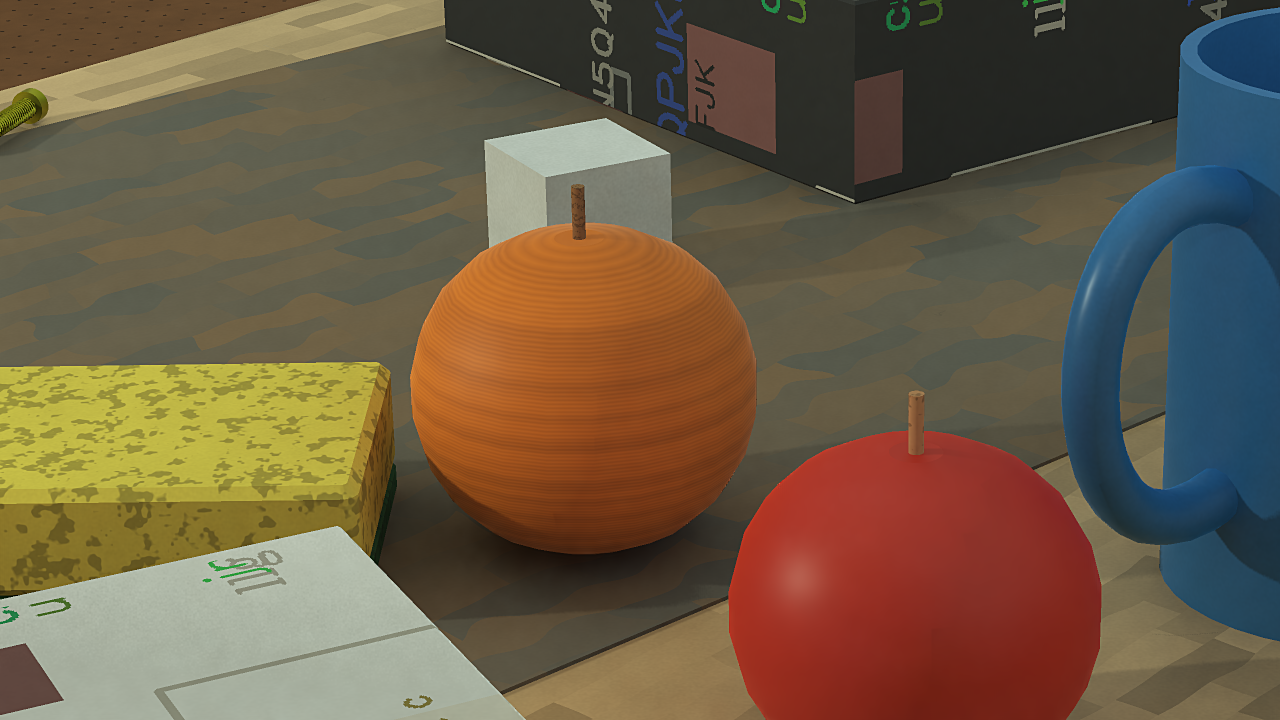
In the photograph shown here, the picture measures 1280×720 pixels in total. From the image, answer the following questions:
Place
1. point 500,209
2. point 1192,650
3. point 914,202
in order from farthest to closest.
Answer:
point 914,202 → point 500,209 → point 1192,650

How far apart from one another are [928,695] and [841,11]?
316mm

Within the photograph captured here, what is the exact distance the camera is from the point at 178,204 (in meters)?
0.794

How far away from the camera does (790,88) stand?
0.790 m

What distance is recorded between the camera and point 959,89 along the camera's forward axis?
2.591 ft

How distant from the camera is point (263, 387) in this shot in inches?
23.84

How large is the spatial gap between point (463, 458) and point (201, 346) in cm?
14.8

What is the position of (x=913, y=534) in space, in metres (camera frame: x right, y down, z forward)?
(0.042, 0.027, 0.483)

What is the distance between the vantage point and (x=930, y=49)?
30.70 inches

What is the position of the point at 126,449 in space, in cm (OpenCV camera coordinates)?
(-9.6, 1.7, 57.9)

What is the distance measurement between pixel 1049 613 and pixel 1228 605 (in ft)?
0.283

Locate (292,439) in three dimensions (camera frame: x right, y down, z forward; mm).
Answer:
(-65, 15, 581)

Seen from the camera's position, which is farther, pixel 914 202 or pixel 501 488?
pixel 914 202

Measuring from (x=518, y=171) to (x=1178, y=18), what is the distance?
21.0 cm

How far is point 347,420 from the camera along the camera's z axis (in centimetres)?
58.9

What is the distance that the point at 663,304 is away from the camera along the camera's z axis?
56.9 centimetres

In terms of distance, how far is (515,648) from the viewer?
560 millimetres

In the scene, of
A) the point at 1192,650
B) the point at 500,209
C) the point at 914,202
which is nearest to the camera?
the point at 1192,650

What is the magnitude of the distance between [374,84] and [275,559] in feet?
1.560

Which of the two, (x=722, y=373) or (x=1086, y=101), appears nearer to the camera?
(x=722, y=373)

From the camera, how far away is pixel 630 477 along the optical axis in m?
0.566

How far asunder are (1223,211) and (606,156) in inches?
8.62

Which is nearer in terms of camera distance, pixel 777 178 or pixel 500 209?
pixel 500 209
